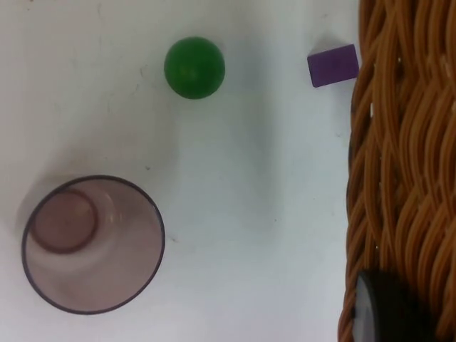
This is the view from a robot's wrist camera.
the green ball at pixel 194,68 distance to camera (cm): 31.2
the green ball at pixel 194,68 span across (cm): 4.4
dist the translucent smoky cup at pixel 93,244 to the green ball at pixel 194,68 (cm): 14.5
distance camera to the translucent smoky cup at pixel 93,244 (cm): 31.2
